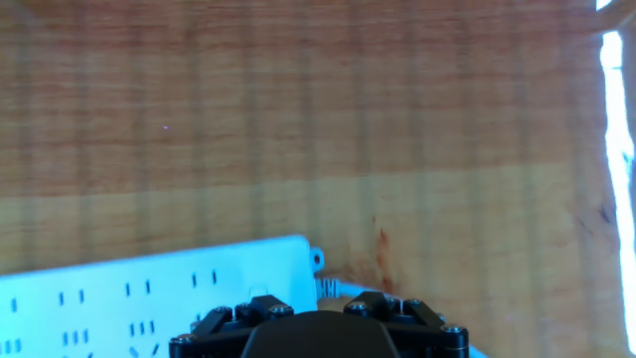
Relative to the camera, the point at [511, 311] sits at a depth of 32.8 cm.
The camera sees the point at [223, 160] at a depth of 32.4 cm.
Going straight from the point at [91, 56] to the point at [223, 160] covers 12.0 cm.
